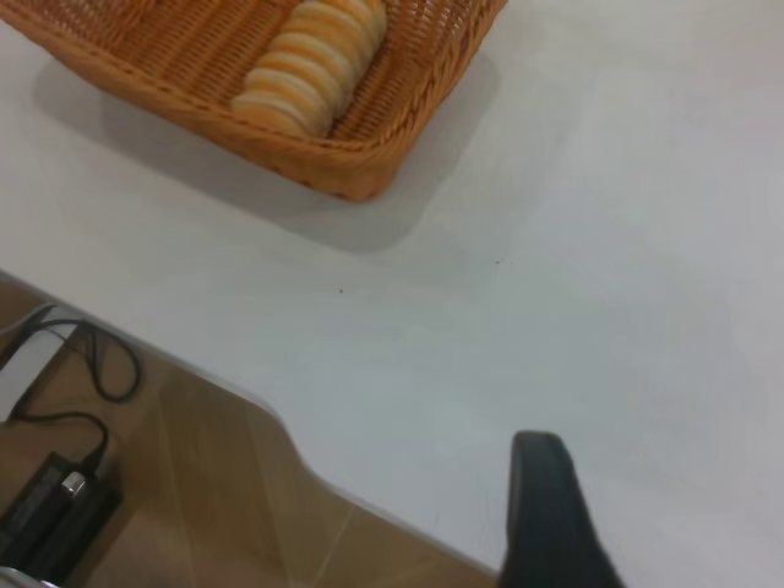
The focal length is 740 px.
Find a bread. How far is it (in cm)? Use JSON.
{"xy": [300, 85], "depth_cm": 47.5}
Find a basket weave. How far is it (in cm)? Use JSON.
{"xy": [178, 58], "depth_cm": 54.2}
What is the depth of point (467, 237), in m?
0.486
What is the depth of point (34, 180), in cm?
49.9
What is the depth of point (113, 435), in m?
1.247
